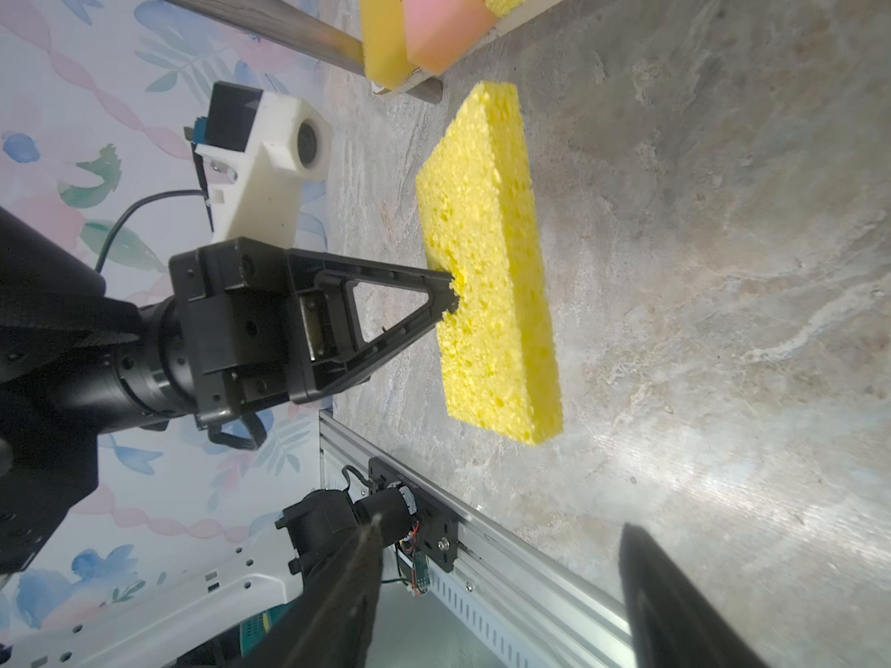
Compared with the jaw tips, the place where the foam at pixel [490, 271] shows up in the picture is higher.
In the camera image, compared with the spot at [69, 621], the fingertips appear higher.
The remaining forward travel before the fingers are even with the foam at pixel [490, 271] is 8.2 cm.
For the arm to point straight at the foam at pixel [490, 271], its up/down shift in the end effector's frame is 4.1 cm up.
